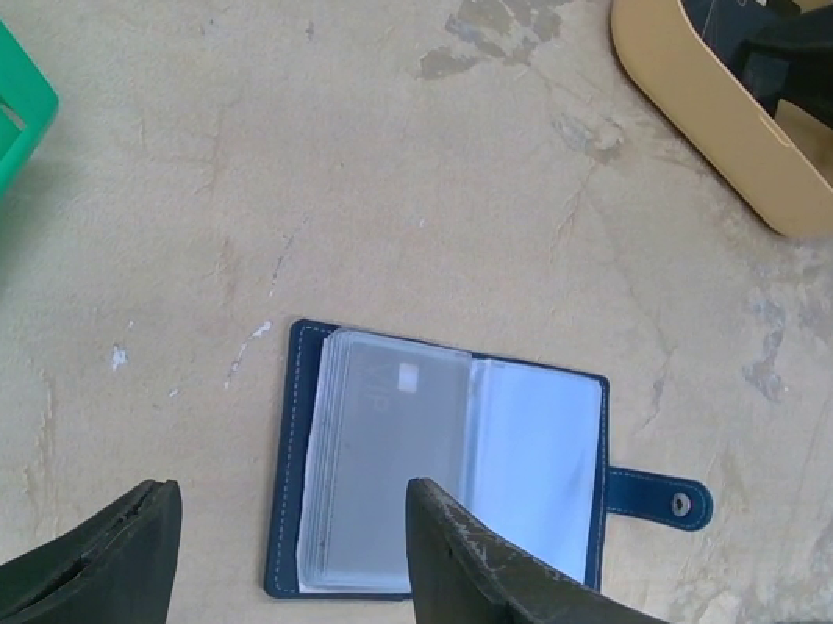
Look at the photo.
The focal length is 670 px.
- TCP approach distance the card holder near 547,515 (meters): 0.069
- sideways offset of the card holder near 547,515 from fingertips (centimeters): 10.2 right
